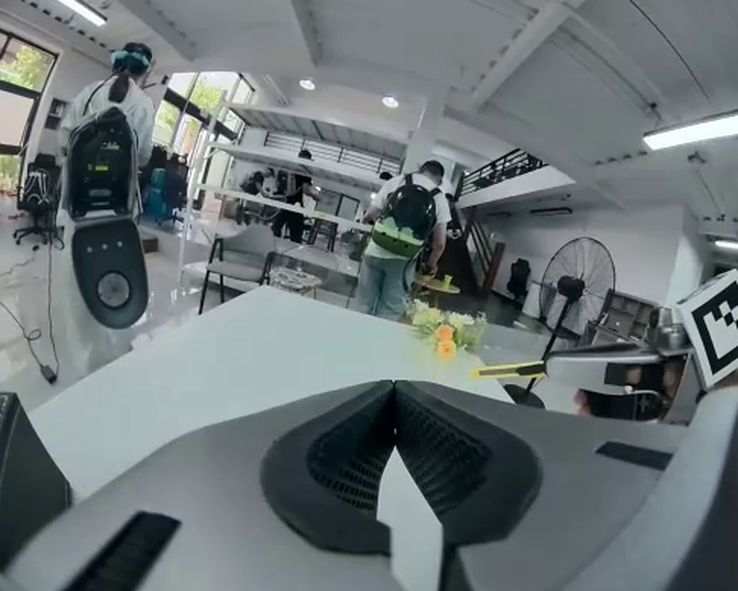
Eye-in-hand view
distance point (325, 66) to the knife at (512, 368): 329.2 cm
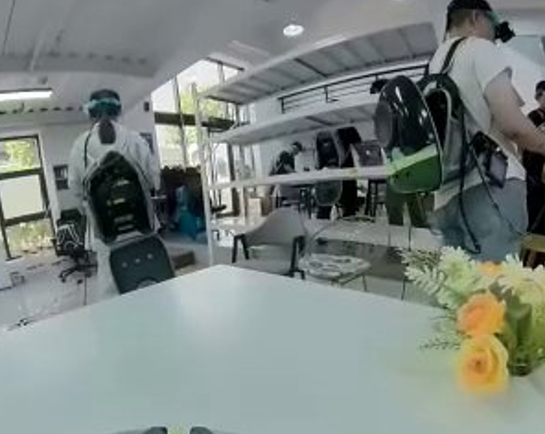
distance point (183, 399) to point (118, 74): 417.7 cm
